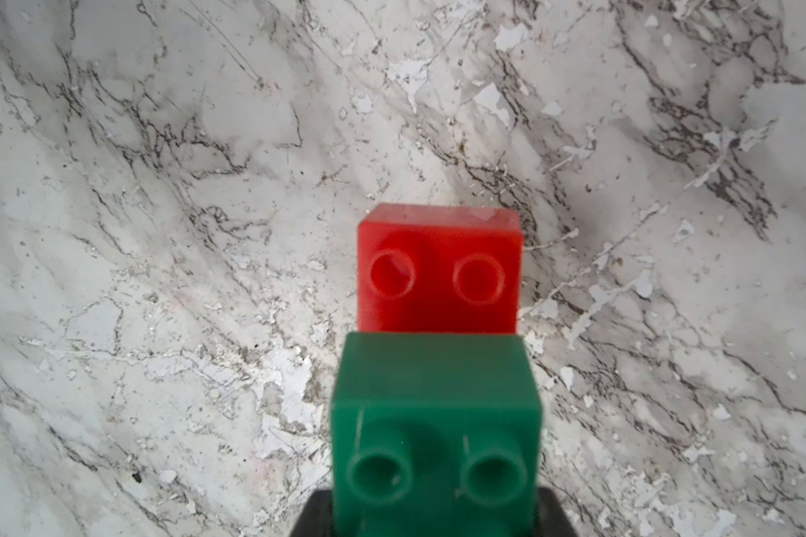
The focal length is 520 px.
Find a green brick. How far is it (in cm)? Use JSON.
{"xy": [437, 410], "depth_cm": 7.3}
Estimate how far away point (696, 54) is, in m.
0.198
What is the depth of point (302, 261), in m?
0.226
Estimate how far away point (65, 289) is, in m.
0.240
